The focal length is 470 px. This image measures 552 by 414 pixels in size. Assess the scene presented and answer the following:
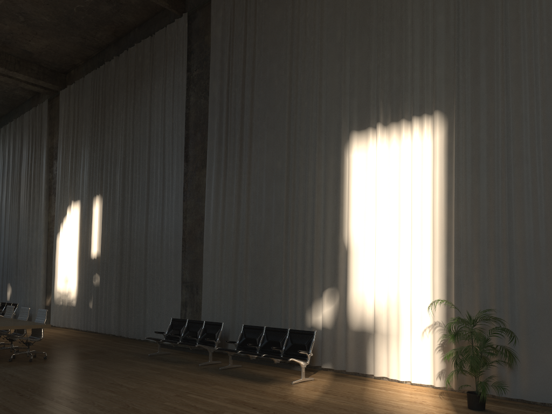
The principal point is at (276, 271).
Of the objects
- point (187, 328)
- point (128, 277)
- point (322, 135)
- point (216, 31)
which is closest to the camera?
point (322, 135)

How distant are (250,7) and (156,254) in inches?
254

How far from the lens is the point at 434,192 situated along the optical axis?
7.52 metres

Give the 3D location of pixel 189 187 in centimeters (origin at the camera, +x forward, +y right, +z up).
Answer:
(1219, -223, 214)

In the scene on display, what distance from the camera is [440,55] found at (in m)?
7.59

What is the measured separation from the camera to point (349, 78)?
29.0 feet

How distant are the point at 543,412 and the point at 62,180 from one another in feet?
53.9

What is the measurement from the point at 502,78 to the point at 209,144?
666 centimetres

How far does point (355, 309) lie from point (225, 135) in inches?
209

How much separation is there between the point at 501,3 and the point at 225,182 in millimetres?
6316

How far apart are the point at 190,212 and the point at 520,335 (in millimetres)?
8216

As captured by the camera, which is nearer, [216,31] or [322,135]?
[322,135]

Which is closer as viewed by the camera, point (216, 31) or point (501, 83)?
point (501, 83)

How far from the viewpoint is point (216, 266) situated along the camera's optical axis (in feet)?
36.6

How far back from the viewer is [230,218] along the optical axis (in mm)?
10837

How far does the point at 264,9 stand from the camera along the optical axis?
10345 millimetres

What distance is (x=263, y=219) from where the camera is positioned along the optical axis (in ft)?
33.1

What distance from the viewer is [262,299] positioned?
10.0m

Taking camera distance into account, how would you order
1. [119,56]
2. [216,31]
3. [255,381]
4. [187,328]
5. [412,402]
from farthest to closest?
[119,56]
[216,31]
[187,328]
[255,381]
[412,402]

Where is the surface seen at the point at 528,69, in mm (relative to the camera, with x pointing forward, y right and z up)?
(6711, 3578, 2859)

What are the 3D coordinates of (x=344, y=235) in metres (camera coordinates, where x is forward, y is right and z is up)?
(8.74, 1.26, 0.66)

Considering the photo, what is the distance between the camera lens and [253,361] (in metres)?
8.69

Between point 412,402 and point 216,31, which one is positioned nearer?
point 412,402
